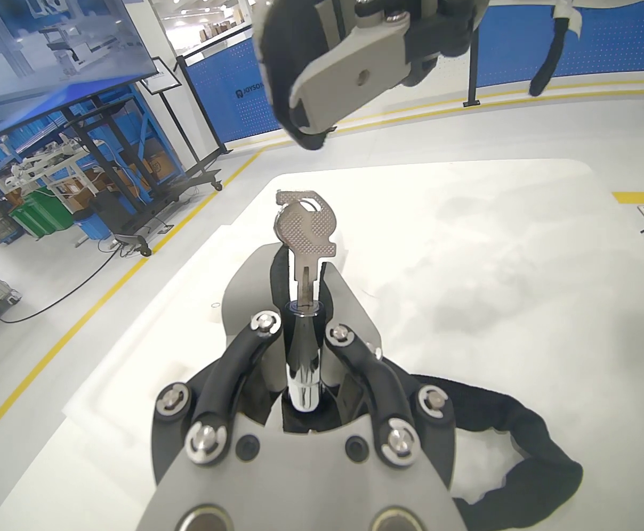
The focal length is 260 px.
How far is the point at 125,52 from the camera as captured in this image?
5.591 feet

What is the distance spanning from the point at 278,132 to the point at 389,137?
1.523 m

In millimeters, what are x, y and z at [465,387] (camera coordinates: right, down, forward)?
(111, 95, 198)

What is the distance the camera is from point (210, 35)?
2874mm

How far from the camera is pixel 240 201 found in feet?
6.815

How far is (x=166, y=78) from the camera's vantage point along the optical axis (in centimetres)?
220.9

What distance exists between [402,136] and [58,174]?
10.271 feet

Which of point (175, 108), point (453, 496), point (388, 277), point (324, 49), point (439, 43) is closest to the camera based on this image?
point (439, 43)

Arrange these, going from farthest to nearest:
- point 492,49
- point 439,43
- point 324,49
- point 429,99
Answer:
point 429,99 → point 492,49 → point 324,49 → point 439,43

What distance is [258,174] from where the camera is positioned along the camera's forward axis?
2.447 metres

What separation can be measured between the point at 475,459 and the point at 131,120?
127.85 inches

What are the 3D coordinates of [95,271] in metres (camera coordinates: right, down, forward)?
(-1.799, 0.049, 1.846)

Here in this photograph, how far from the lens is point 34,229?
3020mm

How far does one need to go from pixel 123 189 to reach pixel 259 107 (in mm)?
1754

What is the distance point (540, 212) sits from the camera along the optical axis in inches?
13.62

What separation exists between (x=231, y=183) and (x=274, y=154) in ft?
2.041

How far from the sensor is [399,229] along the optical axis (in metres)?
0.380

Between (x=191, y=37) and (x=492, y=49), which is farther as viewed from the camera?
(x=191, y=37)

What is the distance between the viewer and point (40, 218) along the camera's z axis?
2.953 meters

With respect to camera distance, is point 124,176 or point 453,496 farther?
point 124,176

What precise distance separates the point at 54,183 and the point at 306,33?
3254 millimetres

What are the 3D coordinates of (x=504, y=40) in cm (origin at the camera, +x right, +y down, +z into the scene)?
(147.8, -182.0, 198.3)

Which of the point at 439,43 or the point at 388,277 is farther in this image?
the point at 388,277
